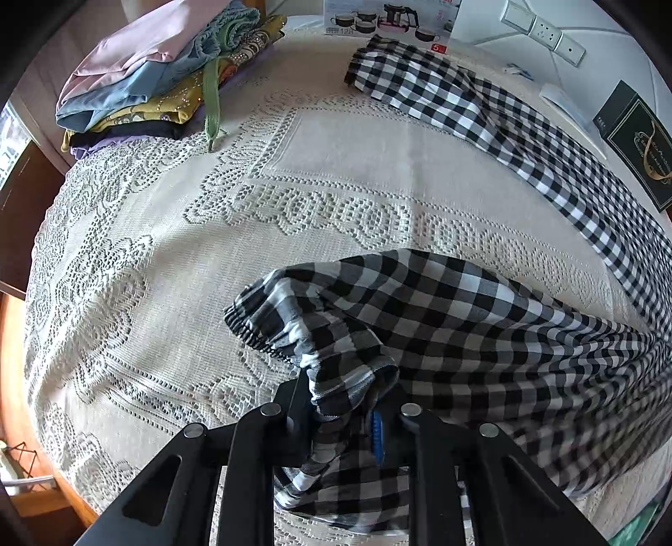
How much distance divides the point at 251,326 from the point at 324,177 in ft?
0.357

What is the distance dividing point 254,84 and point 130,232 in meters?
0.197

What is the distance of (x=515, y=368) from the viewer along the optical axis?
12.3cm

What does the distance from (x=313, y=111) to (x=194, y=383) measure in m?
0.221

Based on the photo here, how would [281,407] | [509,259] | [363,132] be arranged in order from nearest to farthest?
[281,407], [509,259], [363,132]

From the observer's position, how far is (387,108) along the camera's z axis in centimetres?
18.8

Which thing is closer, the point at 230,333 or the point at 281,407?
the point at 281,407

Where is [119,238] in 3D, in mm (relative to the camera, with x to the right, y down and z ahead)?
(-172, -41, 145)

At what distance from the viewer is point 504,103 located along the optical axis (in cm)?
20.4

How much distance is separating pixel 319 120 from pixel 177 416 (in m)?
0.234

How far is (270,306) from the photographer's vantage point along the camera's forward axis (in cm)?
10.3

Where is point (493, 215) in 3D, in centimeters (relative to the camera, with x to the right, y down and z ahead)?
(11.1, -5.4, 15.8)

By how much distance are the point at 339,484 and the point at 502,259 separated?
165 millimetres

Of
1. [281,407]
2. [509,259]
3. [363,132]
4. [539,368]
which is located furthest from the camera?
[363,132]

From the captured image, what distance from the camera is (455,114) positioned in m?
0.174

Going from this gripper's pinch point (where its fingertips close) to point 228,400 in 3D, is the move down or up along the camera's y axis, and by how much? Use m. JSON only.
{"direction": "down", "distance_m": 0.023}

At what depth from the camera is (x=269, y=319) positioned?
0.340 ft

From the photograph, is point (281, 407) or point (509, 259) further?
point (509, 259)

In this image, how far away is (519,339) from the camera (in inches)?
5.00

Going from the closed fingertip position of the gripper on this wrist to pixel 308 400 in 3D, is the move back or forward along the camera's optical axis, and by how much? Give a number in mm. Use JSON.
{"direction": "back", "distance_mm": 47}

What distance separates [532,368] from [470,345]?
0.052 meters

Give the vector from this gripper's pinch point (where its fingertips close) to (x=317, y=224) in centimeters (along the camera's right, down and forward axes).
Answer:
(-1.3, -7.4, 1.9)

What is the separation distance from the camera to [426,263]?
12.7 centimetres

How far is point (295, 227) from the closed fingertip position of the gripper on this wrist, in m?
0.078

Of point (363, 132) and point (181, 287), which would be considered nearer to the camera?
point (181, 287)

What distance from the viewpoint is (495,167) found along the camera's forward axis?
17.4cm

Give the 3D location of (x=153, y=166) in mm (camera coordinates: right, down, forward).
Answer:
(-166, -111, 166)
